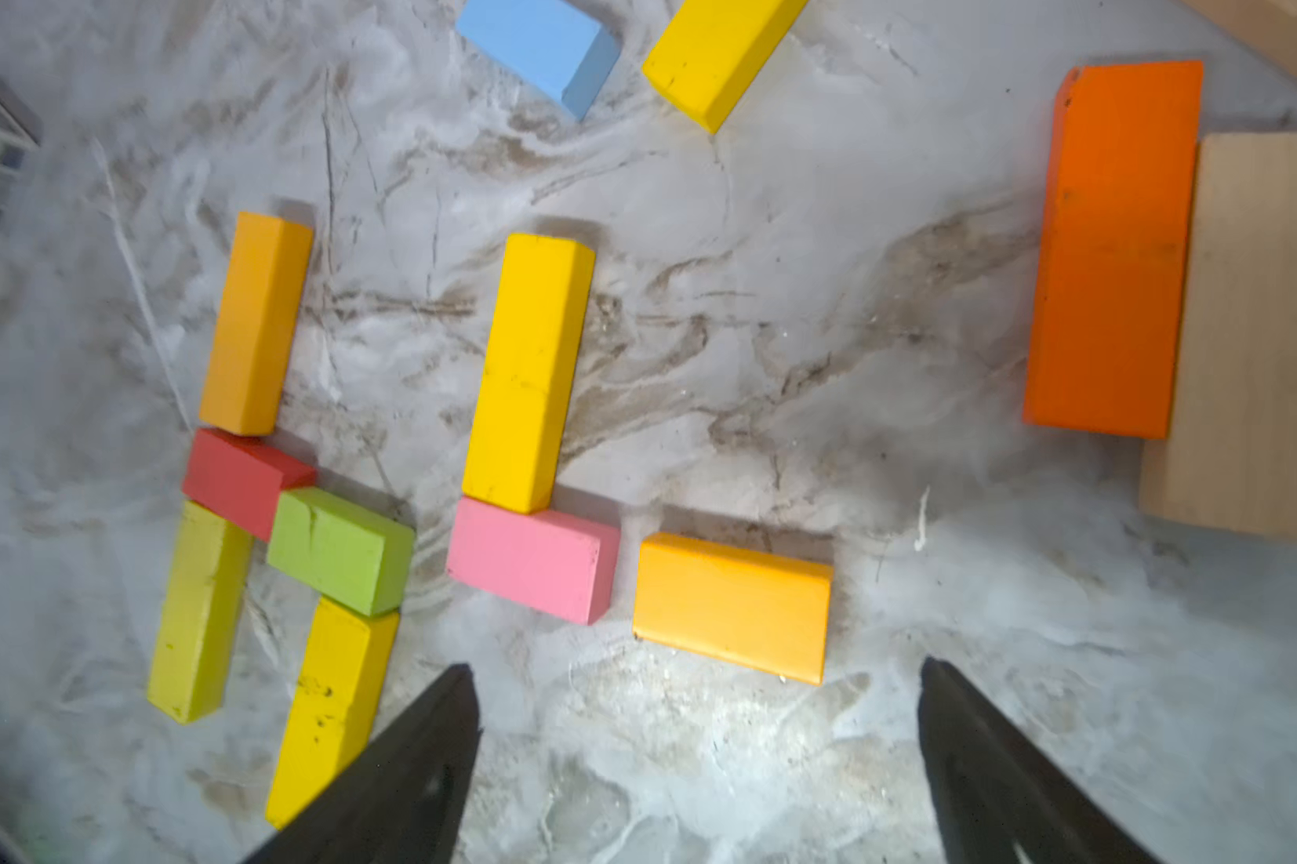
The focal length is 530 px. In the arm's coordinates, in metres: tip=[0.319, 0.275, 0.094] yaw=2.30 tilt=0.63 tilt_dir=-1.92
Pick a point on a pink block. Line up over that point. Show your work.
Pink block: pixel (532, 560)
Where the gripper would land: (775, 594)
Offset right in the image ≈ -0.083 m
Offset up in the image ≈ 0.003 m
Image right, in the arm's axes = (cos(yaw), sin(yaw)) = (cos(2.30), sin(2.30)) = (-0.666, 0.746)
Image up, in the arm's axes = (-sin(yaw), cos(yaw)) = (-0.746, -0.666)
Move = offset right * image right + offset up * image up = -0.083 * (-0.666, 0.746) + 0.003 * (-0.746, -0.666) = (0.053, -0.064) m
New position = tip + move = (0.319, 0.275) + (0.053, -0.064) = (0.372, 0.211) m
Length of the move = sqrt(0.053^2 + (-0.064)^2) = 0.083 m
Lined up before moving (within 0.02 m)? 0.083 >= 0.02, so no
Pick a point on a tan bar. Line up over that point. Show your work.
Tan bar: pixel (1256, 330)
Where the gripper would land: (775, 594)
Offset right in the image ≈ 0.115 m
Offset up in the image ≈ 0.067 m
Image right, in the arm's axes = (cos(yaw), sin(yaw)) = (cos(2.30), sin(2.30)) = (-0.666, 0.746)
Image up, in the arm's axes = (-sin(yaw), cos(yaw)) = (-0.746, -0.666)
Move = offset right * image right + offset up * image up = 0.115 * (-0.666, 0.746) + 0.067 * (-0.746, -0.666) = (-0.127, 0.041) m
New position = tip + move = (0.319, 0.275) + (-0.127, 0.041) = (0.192, 0.316) m
Length of the move = sqrt((-0.127)^2 + 0.041^2) = 0.133 m
Lined up before moving (within 0.02 m)? 0.133 >= 0.02, so no
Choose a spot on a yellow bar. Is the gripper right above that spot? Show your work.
Yellow bar: pixel (526, 371)
Where the gripper would land: (775, 594)
Offset right in the image ≈ -0.086 m
Offset up in the image ≈ 0.064 m
Image right, in the arm's axes = (cos(yaw), sin(yaw)) = (cos(2.30), sin(2.30)) = (-0.666, 0.746)
Image up, in the arm's axes = (-sin(yaw), cos(yaw)) = (-0.746, -0.666)
Move = offset right * image right + offset up * image up = -0.086 * (-0.666, 0.746) + 0.064 * (-0.746, -0.666) = (0.010, -0.107) m
New position = tip + move = (0.319, 0.275) + (0.010, -0.107) = (0.329, 0.168) m
Length of the move = sqrt(0.010^2 + (-0.107)^2) = 0.107 m
Lined up (within 0.02 m)? 0.107 >= 0.02, so no
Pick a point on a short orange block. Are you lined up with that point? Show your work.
Short orange block: pixel (734, 607)
Where the gripper would land: (775, 594)
Offset right in the image ≈ -0.012 m
Offset up in the image ≈ -0.005 m
Image right, in the arm's axes = (cos(yaw), sin(yaw)) = (cos(2.30), sin(2.30)) = (-0.666, 0.746)
Image up, in the arm's axes = (-sin(yaw), cos(yaw)) = (-0.746, -0.666)
Move = offset right * image right + offset up * image up = -0.012 * (-0.666, 0.746) + (-0.005) * (-0.746, -0.666) = (0.012, -0.006) m
New position = tip + move = (0.319, 0.275) + (0.012, -0.006) = (0.331, 0.269) m
Length of the move = sqrt(0.012^2 + (-0.006)^2) = 0.013 m
Lined up (within 0.02 m)? 0.013 < 0.02, so yes
